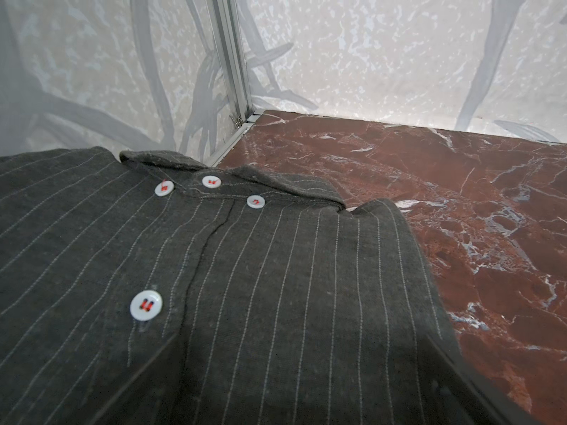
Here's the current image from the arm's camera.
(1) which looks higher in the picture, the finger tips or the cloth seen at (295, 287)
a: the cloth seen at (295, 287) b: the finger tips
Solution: a
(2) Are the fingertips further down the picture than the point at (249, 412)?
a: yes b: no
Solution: b
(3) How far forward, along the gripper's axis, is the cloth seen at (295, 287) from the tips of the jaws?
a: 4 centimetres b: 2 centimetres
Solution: a
